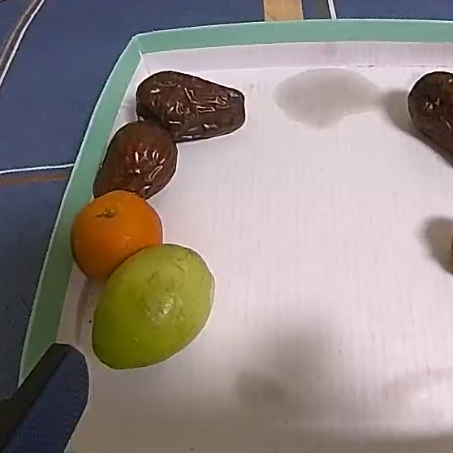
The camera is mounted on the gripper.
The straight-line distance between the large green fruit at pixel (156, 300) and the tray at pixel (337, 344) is 7 centimetres.
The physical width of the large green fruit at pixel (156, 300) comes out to 4 centimetres.
